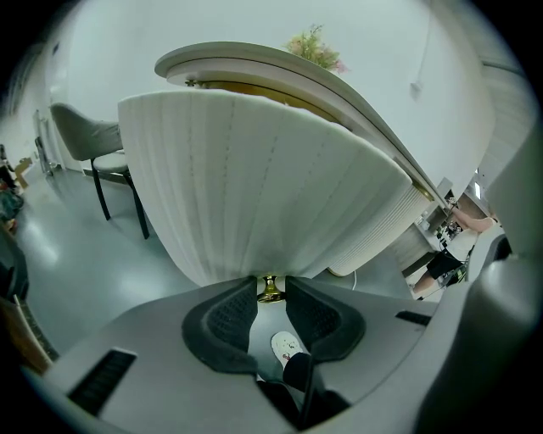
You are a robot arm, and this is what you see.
1. Looking at this photo, what's the depth of the white lampshade at [254, 186]? Tell me briefly.
The depth of the white lampshade at [254, 186] is 63 millimetres.
2. Please report the distance between the lens and the small brass knob at [271, 292]. Tell me briefly.
The small brass knob at [271, 292] is at a depth of 97 millimetres.
3. Guess how far the spot at [262, 184] is from the lens. Tell me briefly.
The distance between the lens and the spot at [262, 184] is 62 millimetres.
4. How much distance separates the camera from the spot at [315, 241]? Tell me briefly.
The spot at [315, 241] appears at a camera distance of 83 millimetres.
